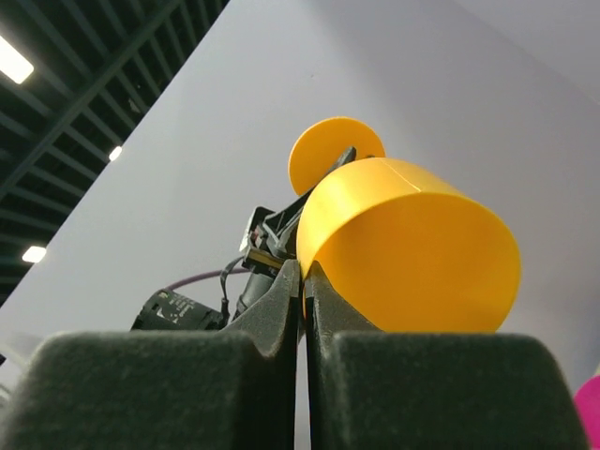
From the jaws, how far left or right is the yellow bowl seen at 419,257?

right by 2.4 inches

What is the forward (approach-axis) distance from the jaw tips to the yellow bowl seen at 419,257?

1.1 inches

